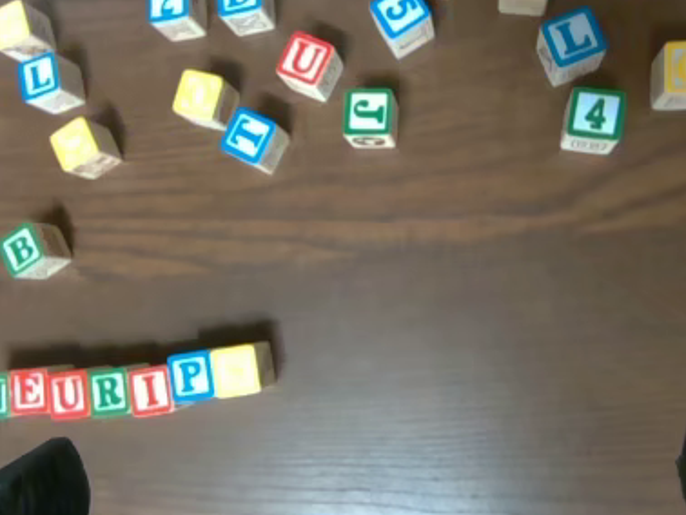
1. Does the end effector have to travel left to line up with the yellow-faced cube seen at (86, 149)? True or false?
true
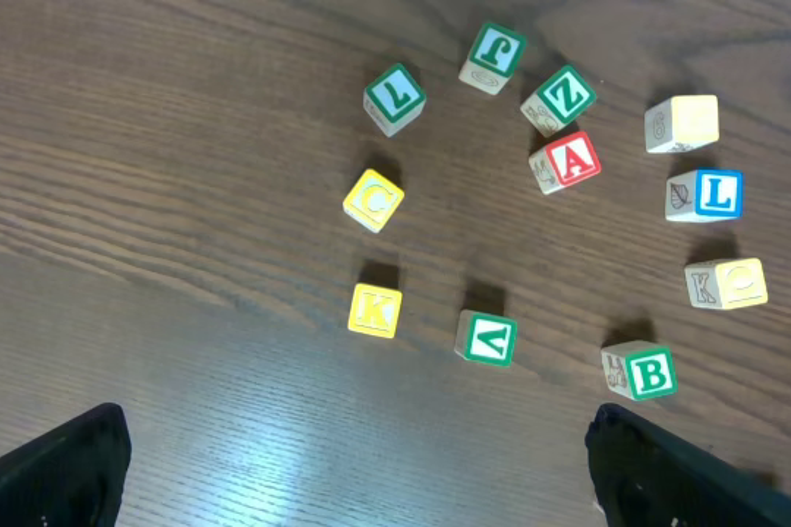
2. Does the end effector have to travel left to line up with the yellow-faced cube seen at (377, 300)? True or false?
false
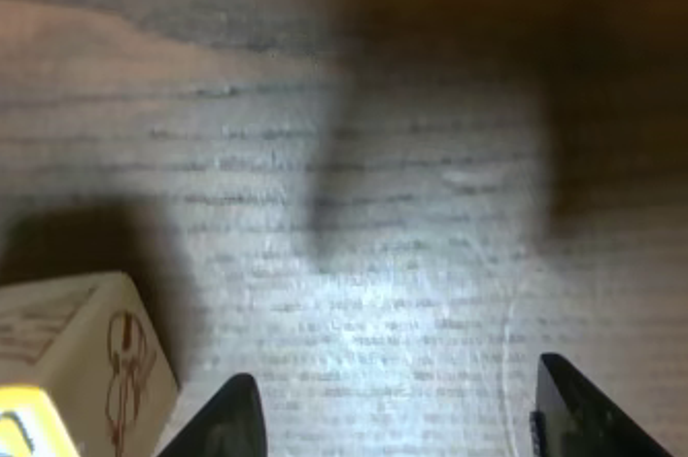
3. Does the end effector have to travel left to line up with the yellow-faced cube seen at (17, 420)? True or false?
true
